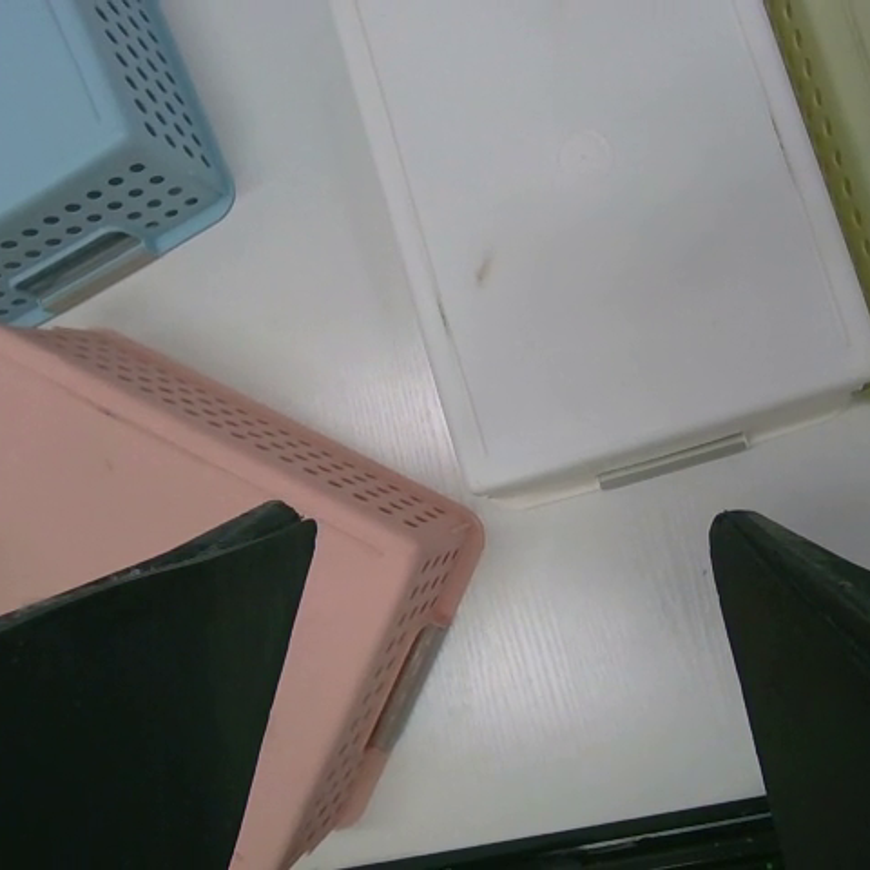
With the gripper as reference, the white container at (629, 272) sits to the right.
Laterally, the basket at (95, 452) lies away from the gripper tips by 0.212 meters to the left.
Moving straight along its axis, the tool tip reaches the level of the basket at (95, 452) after 0.138 meters.
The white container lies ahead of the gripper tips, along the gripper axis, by 0.176 meters.
